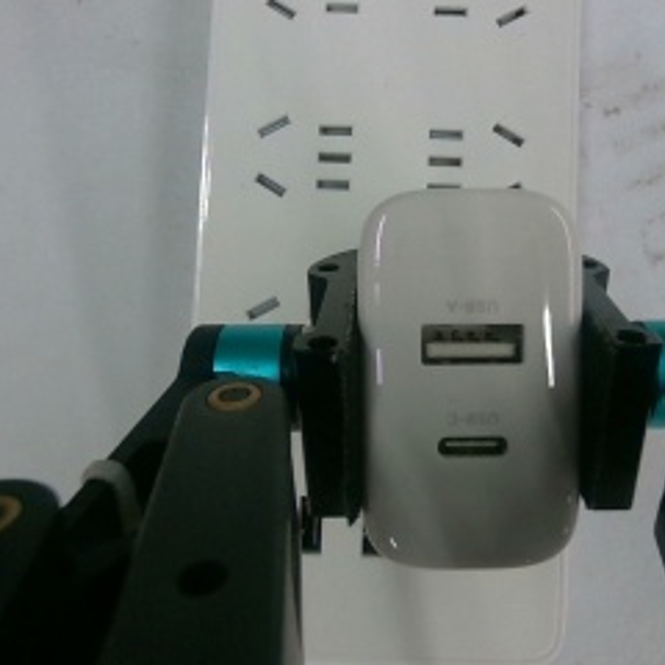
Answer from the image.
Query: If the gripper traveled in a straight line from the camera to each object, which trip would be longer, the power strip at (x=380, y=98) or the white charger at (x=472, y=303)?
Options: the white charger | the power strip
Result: the power strip
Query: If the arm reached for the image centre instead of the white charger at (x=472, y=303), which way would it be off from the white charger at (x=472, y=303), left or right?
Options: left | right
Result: left
